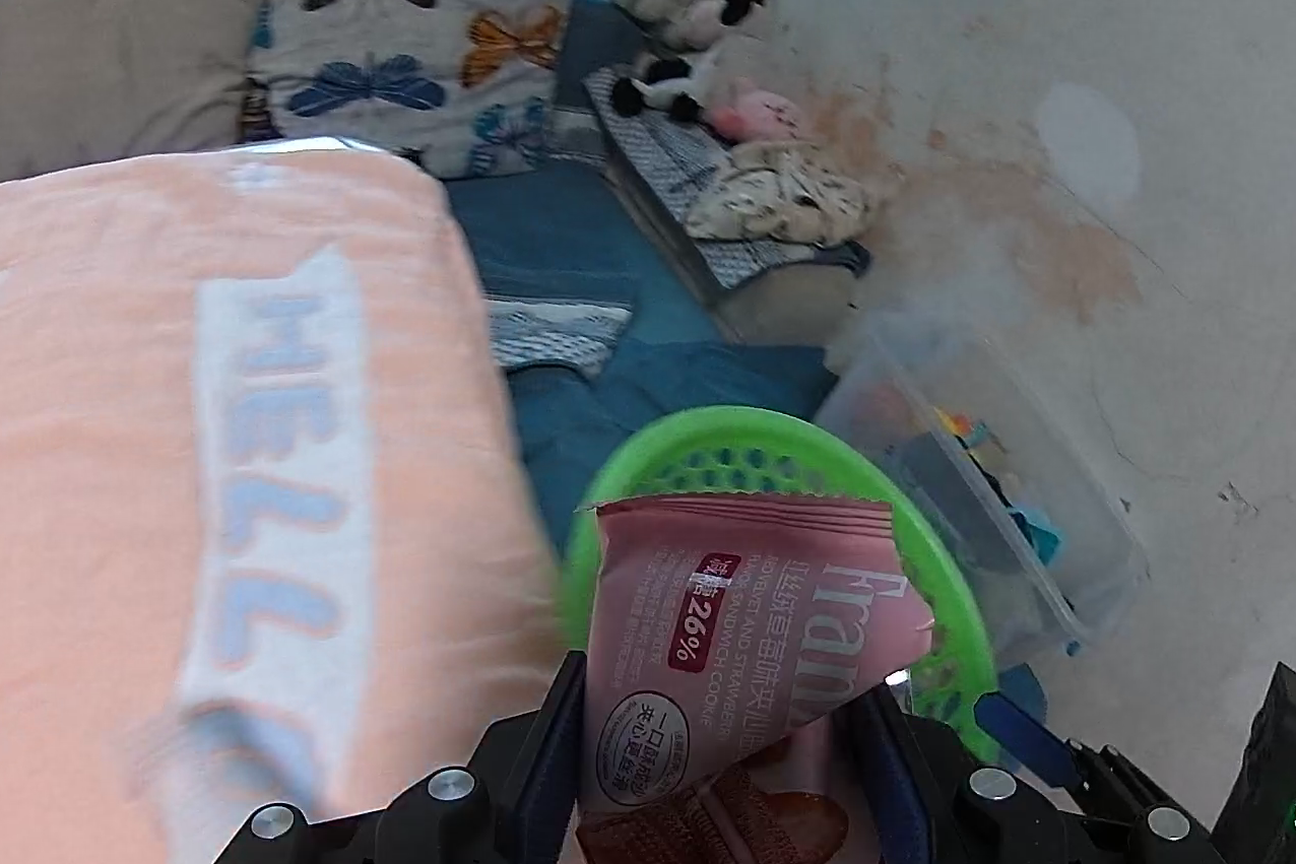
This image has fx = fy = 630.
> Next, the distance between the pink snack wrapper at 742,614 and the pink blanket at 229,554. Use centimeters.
21
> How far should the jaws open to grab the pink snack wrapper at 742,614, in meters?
0.05
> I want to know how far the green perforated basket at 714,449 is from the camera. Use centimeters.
35
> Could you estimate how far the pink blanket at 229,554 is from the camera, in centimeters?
19
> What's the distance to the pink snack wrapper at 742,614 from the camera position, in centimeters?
10
